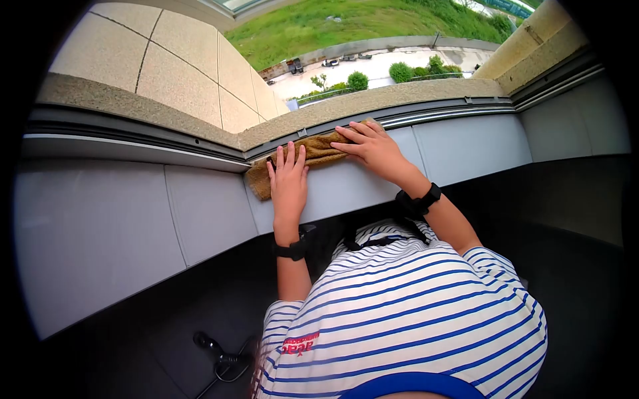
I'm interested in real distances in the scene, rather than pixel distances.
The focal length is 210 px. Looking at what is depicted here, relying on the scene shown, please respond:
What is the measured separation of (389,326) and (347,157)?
33.2cm

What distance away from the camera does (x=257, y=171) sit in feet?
1.475

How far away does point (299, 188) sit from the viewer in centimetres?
39.8

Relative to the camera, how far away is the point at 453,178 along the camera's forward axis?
0.413 meters

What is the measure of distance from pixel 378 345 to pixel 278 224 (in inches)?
11.22

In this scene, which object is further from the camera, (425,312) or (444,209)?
(444,209)

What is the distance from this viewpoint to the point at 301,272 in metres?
0.399

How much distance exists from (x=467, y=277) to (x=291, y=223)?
12.06 inches

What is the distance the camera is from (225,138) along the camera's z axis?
470 millimetres

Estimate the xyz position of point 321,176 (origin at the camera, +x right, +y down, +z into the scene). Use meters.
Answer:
(-0.010, -0.082, 0.447)

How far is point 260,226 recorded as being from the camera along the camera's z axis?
1.614ft

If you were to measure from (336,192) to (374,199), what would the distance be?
0.085 m

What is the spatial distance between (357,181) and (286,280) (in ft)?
0.835

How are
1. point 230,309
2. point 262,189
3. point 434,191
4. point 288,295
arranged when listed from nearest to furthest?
point 434,191 → point 288,295 → point 262,189 → point 230,309

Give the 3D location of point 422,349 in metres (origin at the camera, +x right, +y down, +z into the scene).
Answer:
(0.086, 0.121, 0.138)

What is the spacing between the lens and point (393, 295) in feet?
0.682

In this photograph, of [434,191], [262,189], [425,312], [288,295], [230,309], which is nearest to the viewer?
[425,312]

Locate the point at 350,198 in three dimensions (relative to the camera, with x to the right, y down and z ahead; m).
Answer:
(0.052, -0.033, 0.447)

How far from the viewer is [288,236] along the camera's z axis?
38.3 centimetres

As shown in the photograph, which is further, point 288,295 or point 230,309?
point 230,309

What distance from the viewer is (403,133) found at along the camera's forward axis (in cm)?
41.8

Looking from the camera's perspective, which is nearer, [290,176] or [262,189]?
[290,176]

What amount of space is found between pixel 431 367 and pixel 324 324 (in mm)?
128
